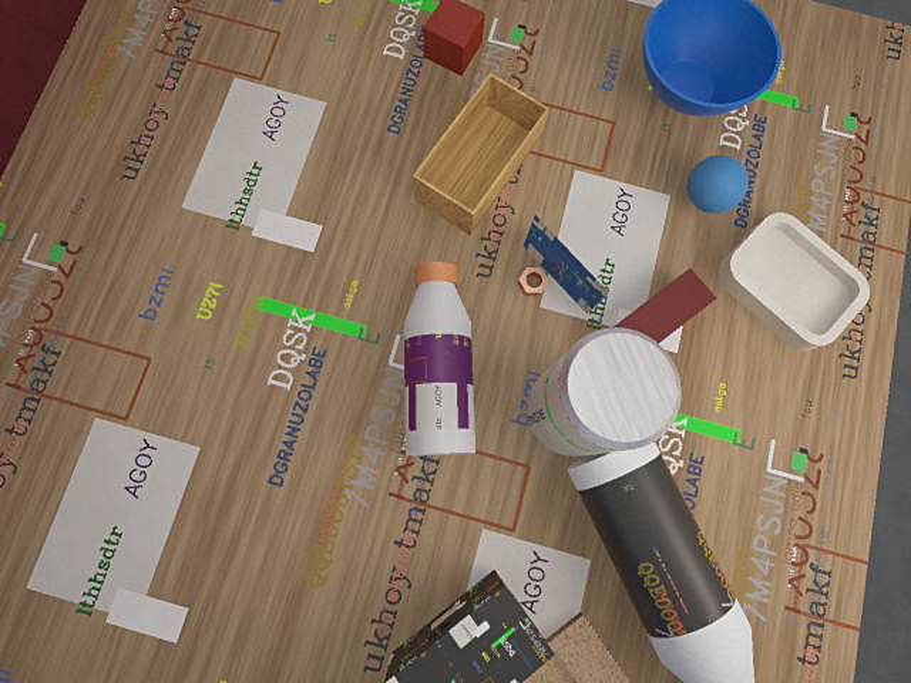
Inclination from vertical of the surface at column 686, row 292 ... 90°
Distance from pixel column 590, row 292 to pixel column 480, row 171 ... 5.3 inches
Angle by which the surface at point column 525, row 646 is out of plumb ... 90°
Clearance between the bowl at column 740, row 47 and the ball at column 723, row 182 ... 1.2 inches
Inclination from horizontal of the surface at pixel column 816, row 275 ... 0°
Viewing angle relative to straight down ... 12°
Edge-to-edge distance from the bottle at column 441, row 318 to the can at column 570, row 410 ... 1.5 inches
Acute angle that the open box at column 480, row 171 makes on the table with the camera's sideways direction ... 56°
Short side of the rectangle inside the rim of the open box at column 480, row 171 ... 1.9 inches
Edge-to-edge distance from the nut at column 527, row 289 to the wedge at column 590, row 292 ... 0.2 inches
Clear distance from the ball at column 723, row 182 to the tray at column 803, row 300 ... 0.9 inches
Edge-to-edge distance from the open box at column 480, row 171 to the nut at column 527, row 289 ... 2.0 inches
